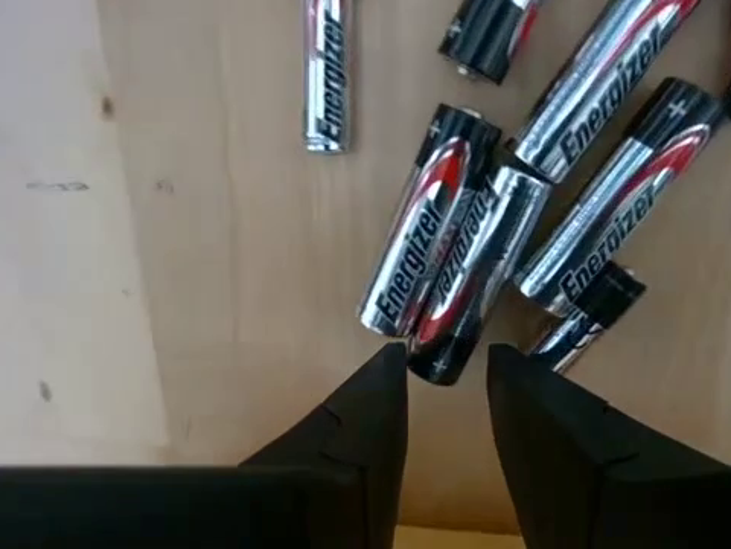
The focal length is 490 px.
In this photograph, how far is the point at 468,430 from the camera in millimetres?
121

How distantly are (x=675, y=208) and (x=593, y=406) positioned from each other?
0.051 meters

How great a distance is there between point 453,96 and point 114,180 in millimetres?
82

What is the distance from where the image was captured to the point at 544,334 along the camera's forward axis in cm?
10.5

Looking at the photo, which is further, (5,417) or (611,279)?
(5,417)

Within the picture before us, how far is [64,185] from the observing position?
0.416ft

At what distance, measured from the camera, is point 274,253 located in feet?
0.391

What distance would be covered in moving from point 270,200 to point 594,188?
0.230 ft

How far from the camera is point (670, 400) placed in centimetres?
10.7

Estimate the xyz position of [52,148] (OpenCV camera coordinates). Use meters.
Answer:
(-0.074, -0.030, 0.125)

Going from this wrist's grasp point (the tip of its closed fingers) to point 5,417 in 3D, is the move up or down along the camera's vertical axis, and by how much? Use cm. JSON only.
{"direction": "down", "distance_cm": 2.2}

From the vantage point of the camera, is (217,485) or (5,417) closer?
(217,485)

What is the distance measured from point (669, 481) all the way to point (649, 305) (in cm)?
6.7

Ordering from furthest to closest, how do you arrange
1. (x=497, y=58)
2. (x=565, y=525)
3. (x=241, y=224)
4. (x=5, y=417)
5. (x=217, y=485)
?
(x=5, y=417) → (x=241, y=224) → (x=497, y=58) → (x=565, y=525) → (x=217, y=485)

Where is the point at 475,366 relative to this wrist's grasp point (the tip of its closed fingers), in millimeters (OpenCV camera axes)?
(6, 2, 8)

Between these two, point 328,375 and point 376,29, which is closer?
point 376,29

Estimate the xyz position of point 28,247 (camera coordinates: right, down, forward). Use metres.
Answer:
(-0.086, -0.007, 0.134)

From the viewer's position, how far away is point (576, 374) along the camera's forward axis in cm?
11.0

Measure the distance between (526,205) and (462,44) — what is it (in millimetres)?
32

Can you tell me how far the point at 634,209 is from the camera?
0.090 metres

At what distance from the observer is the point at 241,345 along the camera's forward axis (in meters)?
0.128

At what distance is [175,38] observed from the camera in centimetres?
11.1

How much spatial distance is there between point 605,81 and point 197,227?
9.4 centimetres

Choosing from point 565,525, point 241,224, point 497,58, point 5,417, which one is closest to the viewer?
point 565,525

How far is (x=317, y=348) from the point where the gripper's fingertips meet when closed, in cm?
3.6

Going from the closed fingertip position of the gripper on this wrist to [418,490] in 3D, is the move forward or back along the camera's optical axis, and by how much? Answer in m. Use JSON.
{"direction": "forward", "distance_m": 0.021}

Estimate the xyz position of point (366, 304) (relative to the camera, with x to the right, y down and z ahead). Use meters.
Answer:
(0.000, 0.007, 0.109)
